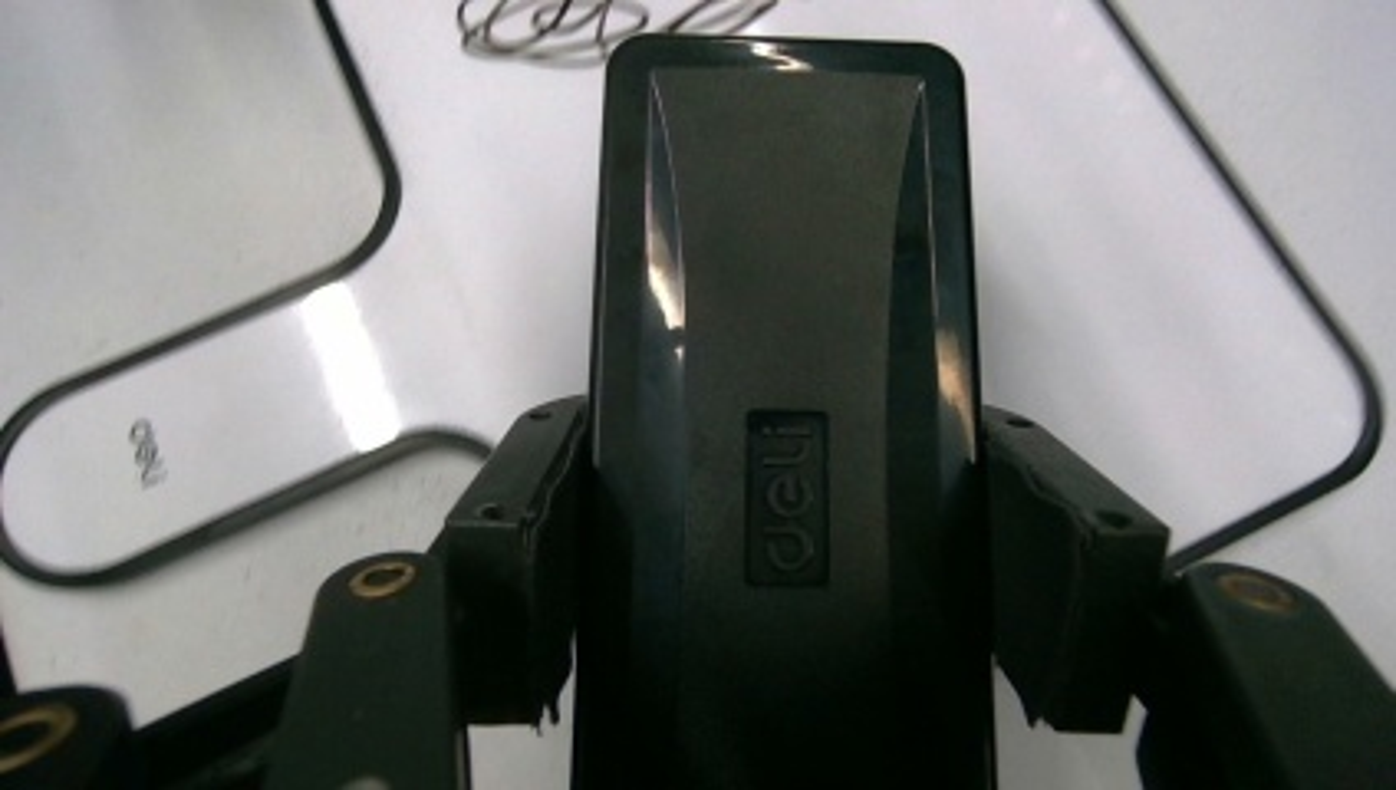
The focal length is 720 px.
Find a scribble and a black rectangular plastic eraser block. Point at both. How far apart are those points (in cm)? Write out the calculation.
Scribble: at (551, 41), depth ≈ 15.9 cm
Black rectangular plastic eraser block: at (781, 636), depth ≈ 7.3 cm
Difference across the image ≈ 11.1 cm
Depth difference = 15.9 − 7.3 = 8.6 cm
Total distance = √(difference across the image² + depth difference²) = √(11.1² + 8.6²) = 14.0 cm
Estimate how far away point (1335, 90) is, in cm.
16.0
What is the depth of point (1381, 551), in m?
0.137
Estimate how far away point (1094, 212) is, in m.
0.150
